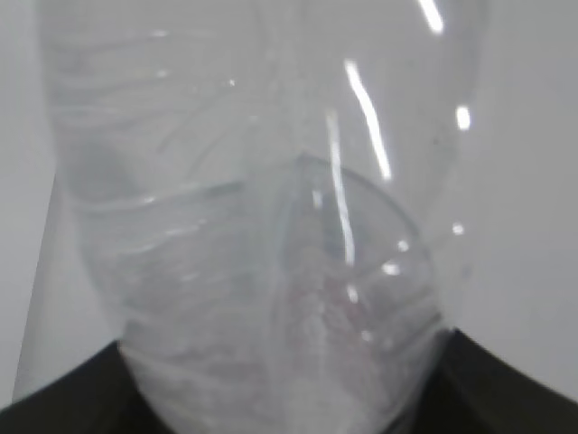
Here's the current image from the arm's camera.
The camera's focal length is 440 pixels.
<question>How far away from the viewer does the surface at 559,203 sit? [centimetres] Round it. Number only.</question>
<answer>31</answer>
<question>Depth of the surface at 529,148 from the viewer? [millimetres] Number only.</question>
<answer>313</answer>
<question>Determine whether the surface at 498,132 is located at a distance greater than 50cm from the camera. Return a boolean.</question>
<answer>False</answer>
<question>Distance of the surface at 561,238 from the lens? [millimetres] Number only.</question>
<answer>302</answer>
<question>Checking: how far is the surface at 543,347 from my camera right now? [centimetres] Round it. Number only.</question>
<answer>29</answer>
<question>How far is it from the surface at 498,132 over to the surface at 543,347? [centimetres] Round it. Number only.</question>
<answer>15</answer>
